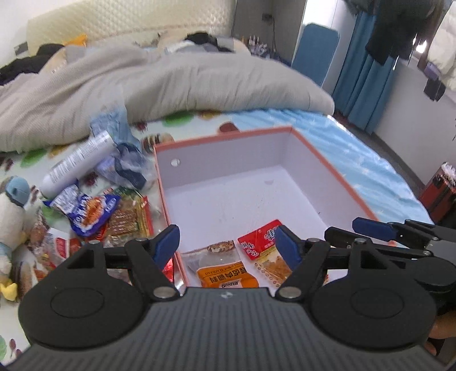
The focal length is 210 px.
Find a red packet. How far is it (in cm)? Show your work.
Position in the image: (262, 243)
Edges: (257, 228), (269, 251)
Span in the image = sqrt((269 - 257)^2 + (251 - 228)^2) = 26 px
Real span ≈ 4.8 cm
Distance from the camera = focal length * real span / span in the image = 210 * 4.8 / 26 = 38.8 cm
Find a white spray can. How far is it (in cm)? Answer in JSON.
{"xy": [77, 165], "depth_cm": 38.8}
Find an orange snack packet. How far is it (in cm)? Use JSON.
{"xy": [225, 275], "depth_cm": 29.3}
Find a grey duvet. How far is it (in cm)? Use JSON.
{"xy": [171, 80], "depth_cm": 59.8}
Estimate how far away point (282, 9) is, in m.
1.425
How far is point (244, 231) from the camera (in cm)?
39.7
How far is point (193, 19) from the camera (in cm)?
138.9
